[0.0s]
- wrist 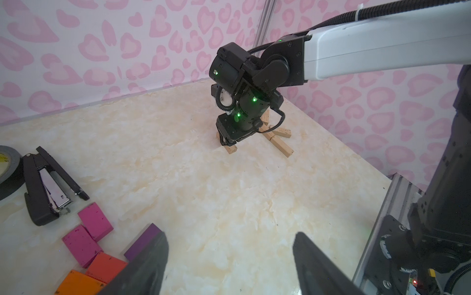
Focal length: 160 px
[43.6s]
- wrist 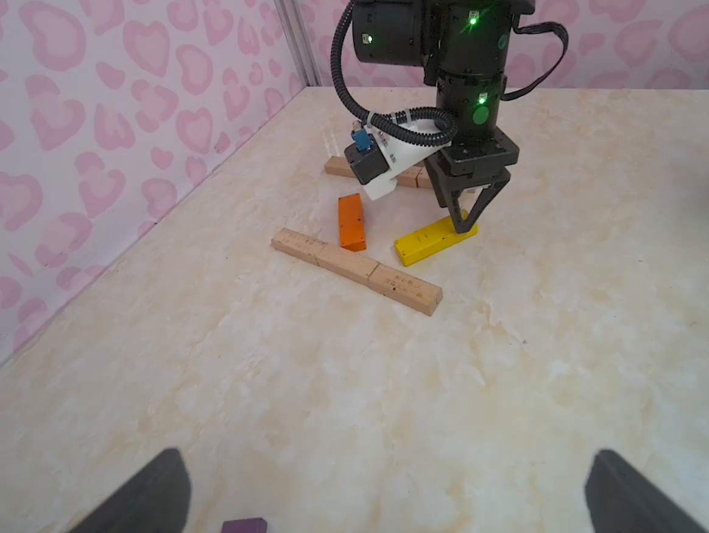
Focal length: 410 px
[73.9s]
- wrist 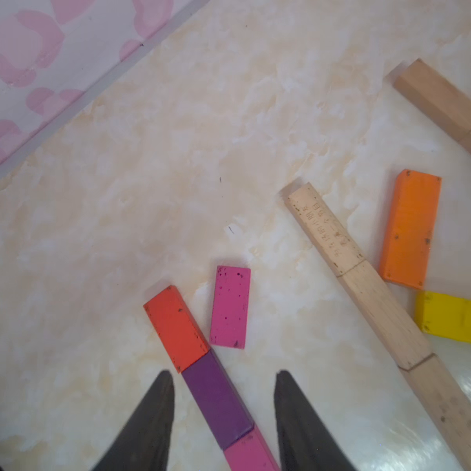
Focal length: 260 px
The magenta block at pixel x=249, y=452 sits 19.5 centimeters from the camera.
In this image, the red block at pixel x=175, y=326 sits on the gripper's left.
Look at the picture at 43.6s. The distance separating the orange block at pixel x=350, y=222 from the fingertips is 41.0 centimeters.
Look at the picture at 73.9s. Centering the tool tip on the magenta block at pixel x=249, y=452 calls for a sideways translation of 1.9 centimeters right.
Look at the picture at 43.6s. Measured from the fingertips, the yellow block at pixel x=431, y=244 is 35.7 centimeters away.
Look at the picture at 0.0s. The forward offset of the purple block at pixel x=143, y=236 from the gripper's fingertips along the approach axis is 13.3 centimeters.
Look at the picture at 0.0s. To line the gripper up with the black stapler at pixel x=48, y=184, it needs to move 33.4 centimeters left.
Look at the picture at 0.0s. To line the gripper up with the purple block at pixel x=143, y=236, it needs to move 15.6 centimeters left.
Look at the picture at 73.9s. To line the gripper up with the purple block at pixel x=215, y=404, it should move 0.6 centimeters left and 11.5 centimeters down.
